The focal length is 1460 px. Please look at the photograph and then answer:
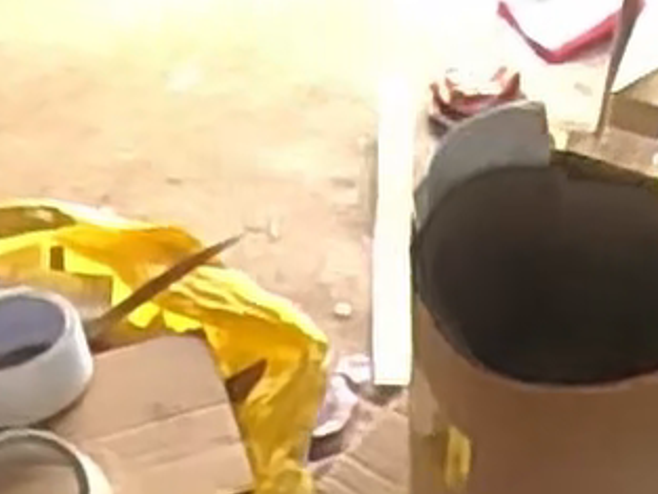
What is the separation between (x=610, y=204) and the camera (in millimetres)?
540

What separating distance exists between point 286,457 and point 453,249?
41.8cm

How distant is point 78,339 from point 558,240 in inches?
19.69

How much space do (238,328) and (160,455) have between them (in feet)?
0.37

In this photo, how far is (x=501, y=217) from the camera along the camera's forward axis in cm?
54.4

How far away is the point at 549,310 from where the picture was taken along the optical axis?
1.771ft

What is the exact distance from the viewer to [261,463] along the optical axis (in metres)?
0.91

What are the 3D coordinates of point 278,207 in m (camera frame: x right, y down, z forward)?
(-0.073, -0.058, 2.182)

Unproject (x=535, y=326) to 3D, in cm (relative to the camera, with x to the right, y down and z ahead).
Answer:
(7.7, 3.0, 54.0)

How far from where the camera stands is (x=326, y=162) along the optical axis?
2.18 metres

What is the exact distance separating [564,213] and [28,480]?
484 mm

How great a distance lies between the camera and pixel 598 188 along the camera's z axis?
0.55m

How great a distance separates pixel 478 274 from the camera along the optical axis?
0.54 m

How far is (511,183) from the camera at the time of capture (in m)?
0.55

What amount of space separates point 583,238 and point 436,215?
55mm

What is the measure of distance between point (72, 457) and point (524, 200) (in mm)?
430

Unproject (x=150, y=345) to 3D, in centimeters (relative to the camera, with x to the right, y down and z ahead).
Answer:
(-12.2, 6.8, 101.3)

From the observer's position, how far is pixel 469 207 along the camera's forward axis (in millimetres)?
544
